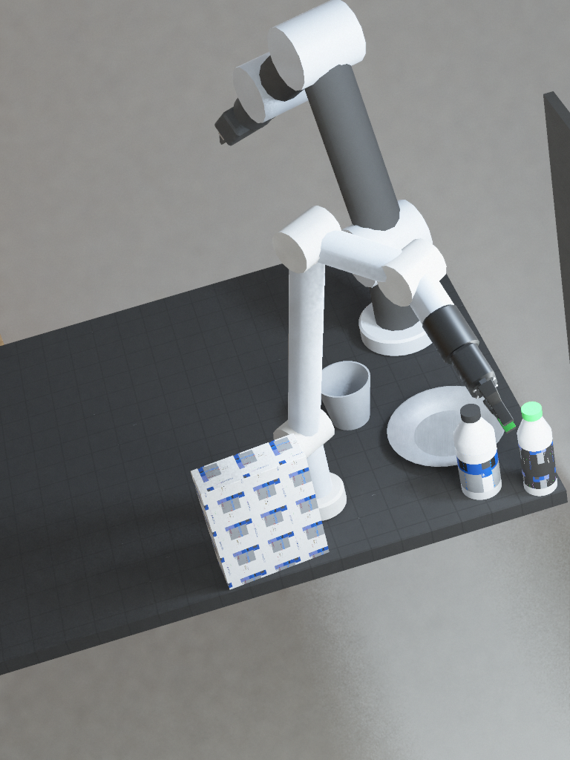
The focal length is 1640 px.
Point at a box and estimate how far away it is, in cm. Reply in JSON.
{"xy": [260, 510], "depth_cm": 239.1}
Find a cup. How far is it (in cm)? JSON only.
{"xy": [346, 394], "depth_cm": 272.2}
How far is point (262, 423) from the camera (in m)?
2.743
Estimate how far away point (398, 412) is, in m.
2.670
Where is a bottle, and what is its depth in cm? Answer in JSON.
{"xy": [536, 451], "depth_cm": 243.4}
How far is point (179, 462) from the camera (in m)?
2.706
